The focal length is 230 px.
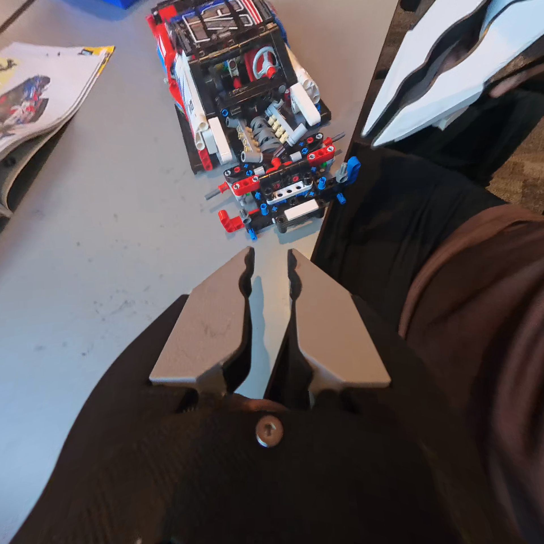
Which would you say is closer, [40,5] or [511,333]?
[511,333]

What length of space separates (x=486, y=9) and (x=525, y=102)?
0.627 m

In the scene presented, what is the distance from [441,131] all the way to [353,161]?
0.652 metres

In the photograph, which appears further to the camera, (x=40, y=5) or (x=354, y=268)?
(x=40, y=5)

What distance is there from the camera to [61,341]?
0.609 ft

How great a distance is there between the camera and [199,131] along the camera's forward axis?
184 millimetres

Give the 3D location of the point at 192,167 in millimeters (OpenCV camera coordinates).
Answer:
(-74, -98, 213)

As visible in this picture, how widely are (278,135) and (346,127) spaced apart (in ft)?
0.258

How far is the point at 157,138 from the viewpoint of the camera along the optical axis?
247 mm

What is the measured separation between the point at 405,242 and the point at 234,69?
0.246 meters

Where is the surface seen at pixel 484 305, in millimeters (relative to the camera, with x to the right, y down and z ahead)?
(143, 23, 153)

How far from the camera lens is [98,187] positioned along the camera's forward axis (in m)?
0.234

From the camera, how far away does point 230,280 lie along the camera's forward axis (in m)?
0.103

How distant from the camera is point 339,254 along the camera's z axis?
266mm

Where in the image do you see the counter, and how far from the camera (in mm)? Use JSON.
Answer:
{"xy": [89, 265], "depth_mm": 206}

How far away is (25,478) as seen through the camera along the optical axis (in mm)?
157

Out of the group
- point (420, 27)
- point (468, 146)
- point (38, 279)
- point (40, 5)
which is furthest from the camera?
point (468, 146)

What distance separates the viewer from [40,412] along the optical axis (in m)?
0.170
